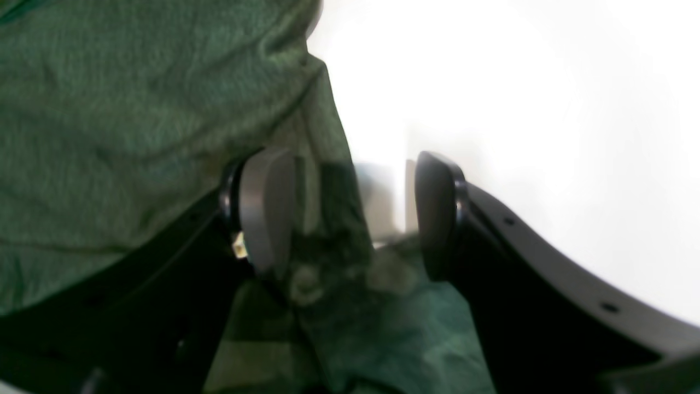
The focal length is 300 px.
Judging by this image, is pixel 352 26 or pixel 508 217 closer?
pixel 508 217

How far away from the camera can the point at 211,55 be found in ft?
0.377

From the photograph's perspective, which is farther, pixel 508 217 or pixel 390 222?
pixel 390 222

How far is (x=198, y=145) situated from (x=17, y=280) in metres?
0.099

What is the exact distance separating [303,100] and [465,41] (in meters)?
0.079

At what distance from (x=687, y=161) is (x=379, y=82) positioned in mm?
160

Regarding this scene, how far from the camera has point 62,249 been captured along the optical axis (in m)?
0.125

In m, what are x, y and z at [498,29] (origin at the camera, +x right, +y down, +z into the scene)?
(0.067, -0.076, 0.135)

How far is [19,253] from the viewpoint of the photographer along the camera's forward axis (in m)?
0.124

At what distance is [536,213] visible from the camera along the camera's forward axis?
15.2 centimetres

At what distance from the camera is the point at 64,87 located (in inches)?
4.56

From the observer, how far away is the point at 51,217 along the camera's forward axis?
0.403ft

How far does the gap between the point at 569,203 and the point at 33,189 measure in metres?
0.242

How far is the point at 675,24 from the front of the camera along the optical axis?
13.5cm

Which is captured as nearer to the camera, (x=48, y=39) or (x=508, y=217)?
(x=508, y=217)

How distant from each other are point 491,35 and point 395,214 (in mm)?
93

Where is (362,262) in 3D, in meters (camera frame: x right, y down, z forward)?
(0.005, 0.028, 0.130)

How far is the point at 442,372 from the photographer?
0.131 metres

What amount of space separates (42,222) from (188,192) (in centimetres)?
6.3

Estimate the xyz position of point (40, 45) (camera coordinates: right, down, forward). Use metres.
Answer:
(-0.121, -0.059, 0.114)

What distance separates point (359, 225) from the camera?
0.129 meters
